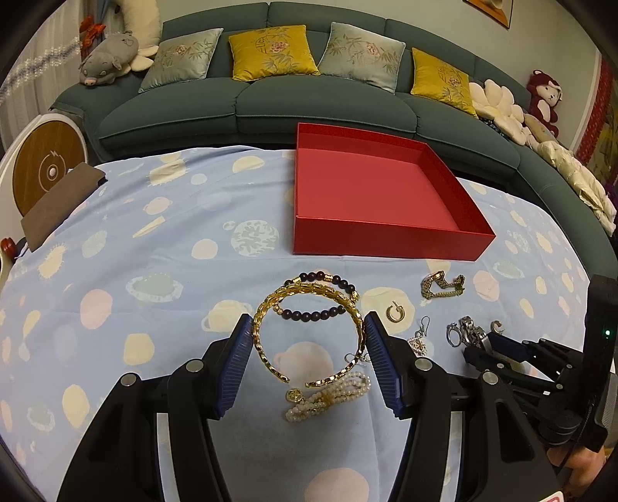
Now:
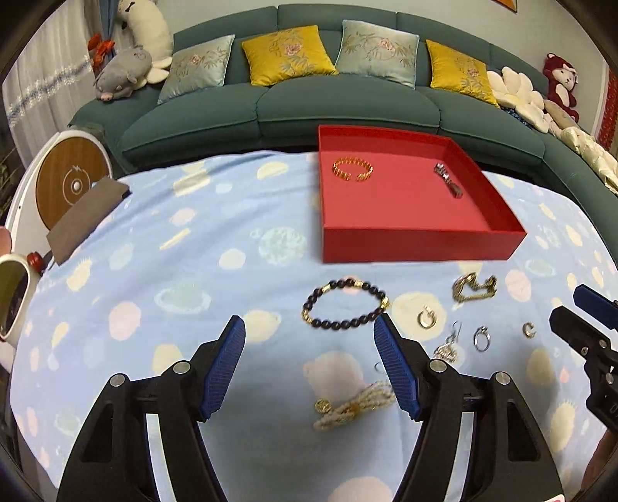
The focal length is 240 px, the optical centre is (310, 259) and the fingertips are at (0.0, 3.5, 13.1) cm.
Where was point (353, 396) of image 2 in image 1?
[325, 386]
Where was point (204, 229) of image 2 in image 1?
[178, 219]
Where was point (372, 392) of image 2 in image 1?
[343, 383]
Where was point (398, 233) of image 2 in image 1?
[369, 228]
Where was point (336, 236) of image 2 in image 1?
[307, 227]
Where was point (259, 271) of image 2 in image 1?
[231, 262]
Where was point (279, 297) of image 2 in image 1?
[250, 288]
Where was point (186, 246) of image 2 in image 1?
[160, 235]
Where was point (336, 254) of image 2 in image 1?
[307, 245]
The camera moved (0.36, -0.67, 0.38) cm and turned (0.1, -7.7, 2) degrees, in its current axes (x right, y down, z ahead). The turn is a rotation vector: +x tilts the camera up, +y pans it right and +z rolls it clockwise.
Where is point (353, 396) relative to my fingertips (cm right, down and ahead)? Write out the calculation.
Same point in image 1: (325, 386)
Lens distortion: too large to triangulate
Estimated depth ≈ 15.6 cm
Right of the camera ≈ 3.3 cm
Down from the camera ≈ 10.2 cm
From the fingertips = (right, down, depth) - fingertips = (3.3, 10.2, 15.6) - (0.0, 3.5, 13.1) = (3.3, 6.7, 2.5) cm
If I closed now, would that point be between the fingertips? no
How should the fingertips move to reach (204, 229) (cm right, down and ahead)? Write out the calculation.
Same point in image 1: (178, 219)
Lens distortion: too large to triangulate
Estimated depth ≈ 25.9 cm
Right of the camera ≈ -12.4 cm
Down from the camera ≈ -3.5 cm
From the fingertips = (right, down, depth) - fingertips = (-12.4, -3.5, 25.9) - (0.0, 3.5, 13.1) = (-12.4, -7.0, 12.8) cm
If I closed now, would that point be between the fingertips? no
